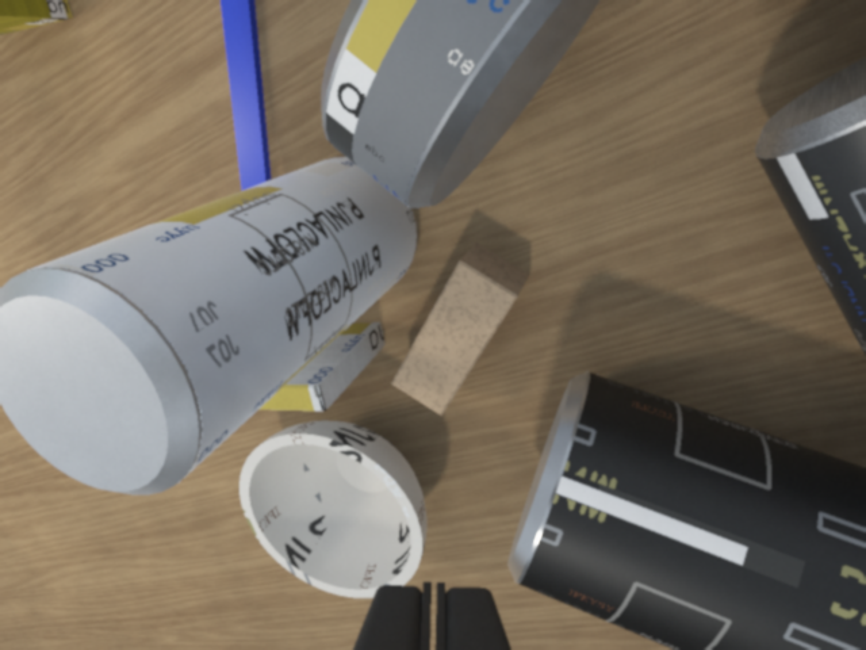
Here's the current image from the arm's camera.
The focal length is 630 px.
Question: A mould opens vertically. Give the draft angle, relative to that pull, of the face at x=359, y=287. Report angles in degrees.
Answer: 0

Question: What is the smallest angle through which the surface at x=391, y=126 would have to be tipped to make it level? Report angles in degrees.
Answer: 23

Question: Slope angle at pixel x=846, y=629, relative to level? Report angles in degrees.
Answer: 23

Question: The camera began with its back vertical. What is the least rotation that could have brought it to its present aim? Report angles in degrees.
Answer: 59

